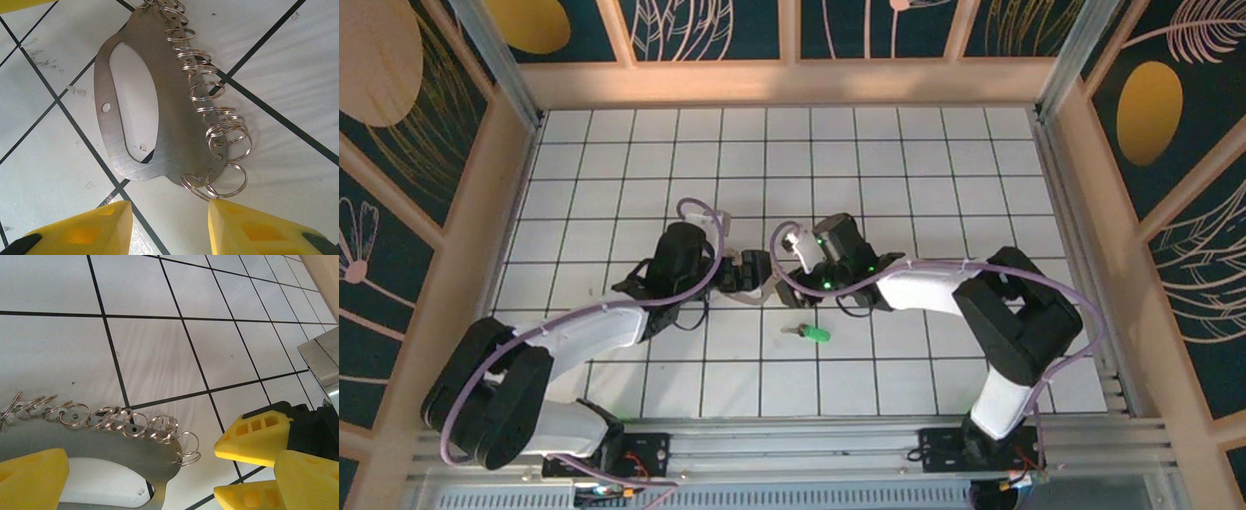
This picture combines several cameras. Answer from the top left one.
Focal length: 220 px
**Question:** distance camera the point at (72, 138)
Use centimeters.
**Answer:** 17.2 centimeters

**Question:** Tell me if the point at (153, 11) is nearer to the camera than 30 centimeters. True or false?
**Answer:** True

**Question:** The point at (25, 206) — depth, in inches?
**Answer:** 6.7 inches

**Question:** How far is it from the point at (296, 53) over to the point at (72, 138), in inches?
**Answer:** 6.5 inches

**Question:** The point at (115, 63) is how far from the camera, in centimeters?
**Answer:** 17.8 centimeters

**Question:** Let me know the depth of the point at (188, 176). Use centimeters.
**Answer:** 13.3 centimeters

